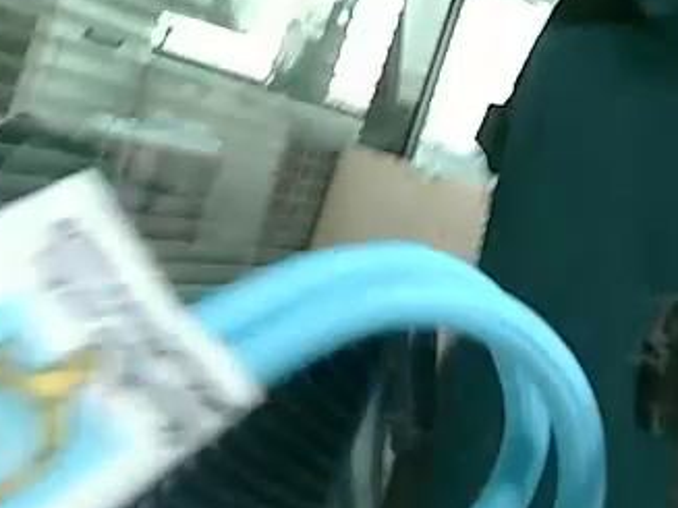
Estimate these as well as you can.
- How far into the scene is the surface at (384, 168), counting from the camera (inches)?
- That's 50.5 inches.
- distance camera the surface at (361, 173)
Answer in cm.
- 125.0 centimeters.
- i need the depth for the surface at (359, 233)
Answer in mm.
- 1274 millimeters.
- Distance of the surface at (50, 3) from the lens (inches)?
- About 35.9 inches.
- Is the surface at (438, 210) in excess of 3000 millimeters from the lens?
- No.
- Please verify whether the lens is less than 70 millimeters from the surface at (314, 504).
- No.
